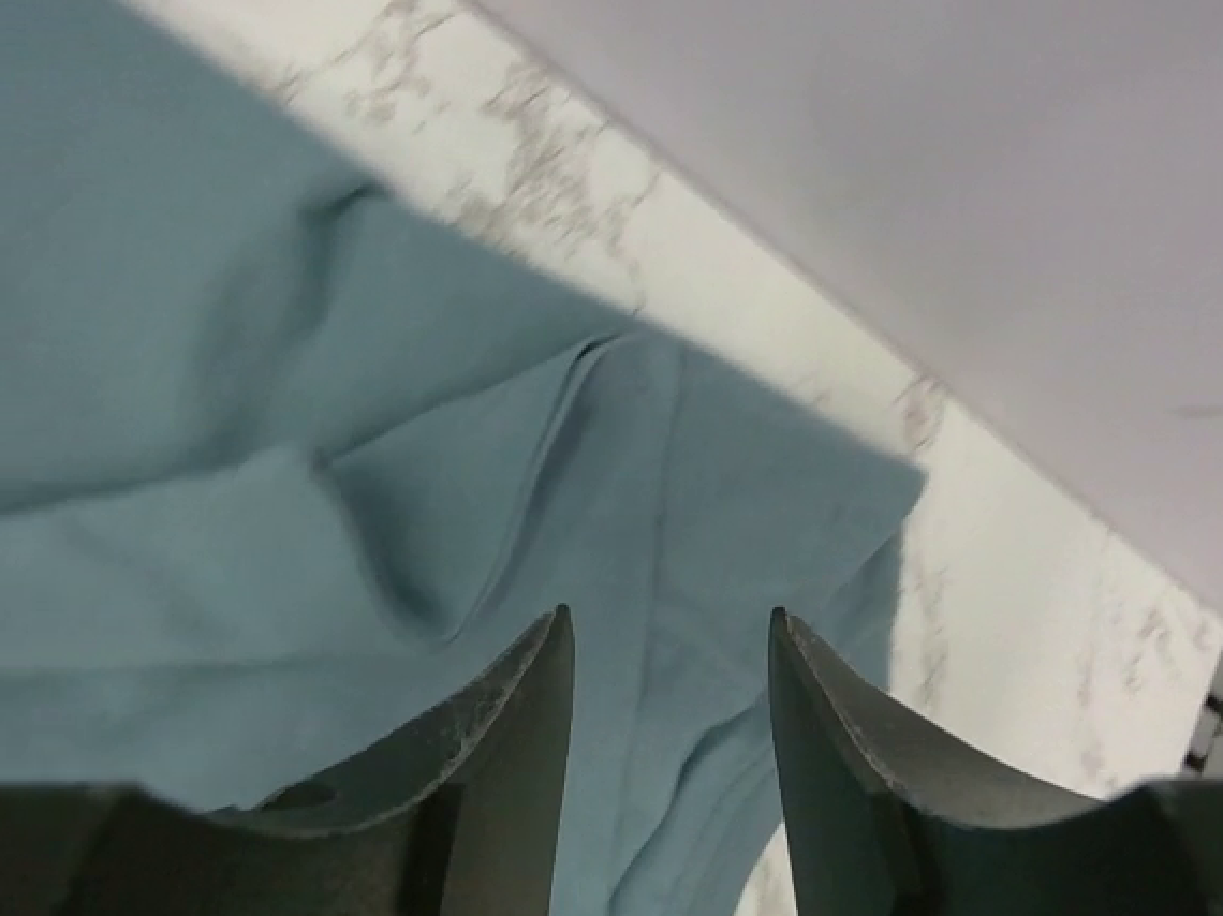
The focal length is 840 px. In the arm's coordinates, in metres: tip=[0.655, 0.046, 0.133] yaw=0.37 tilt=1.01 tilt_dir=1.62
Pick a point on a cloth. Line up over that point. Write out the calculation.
Cloth: at (320, 445)
Where the gripper would land: (512, 611)
Error right in the picture ~ -0.052 m
Error up in the picture ~ 0.046 m
Picture right, in the arm's axes = (cos(yaw), sin(yaw)) = (cos(0.37), sin(0.37)) = (0.932, 0.362)
Picture up, in the arm's axes = (-sin(yaw), cos(yaw)) = (-0.362, 0.932)
Move = error right * picture right + error up * picture up = -0.052 * (0.932, 0.362) + 0.046 * (-0.362, 0.932) = (-0.065, 0.024) m
New position = tip + move = (0.655, 0.046) + (-0.065, 0.024) = (0.590, 0.070) m
Distance to move = sqrt((-0.065)**2 + 0.024**2) = 0.069 m
Lined up to begin with (within 0.02 m)? 0.069 >= 0.02, so no
